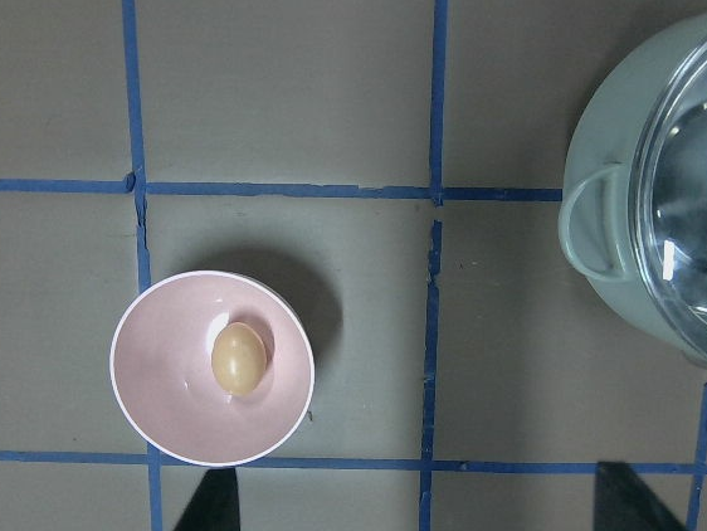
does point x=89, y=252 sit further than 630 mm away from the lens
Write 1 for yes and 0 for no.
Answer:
0
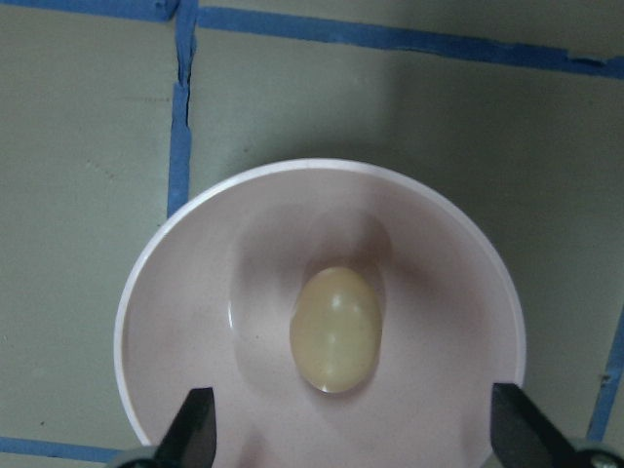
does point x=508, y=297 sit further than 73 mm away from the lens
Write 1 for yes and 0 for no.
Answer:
1
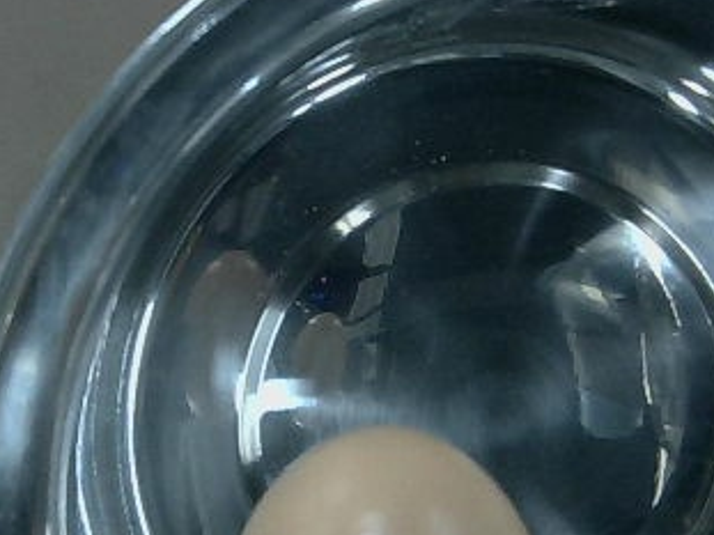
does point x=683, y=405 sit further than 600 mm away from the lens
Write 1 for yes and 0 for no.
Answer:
0
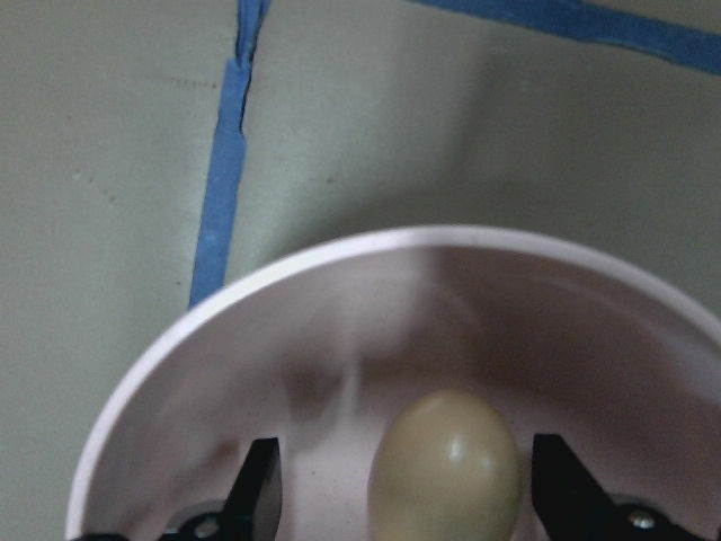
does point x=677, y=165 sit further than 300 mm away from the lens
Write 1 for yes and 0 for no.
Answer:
0
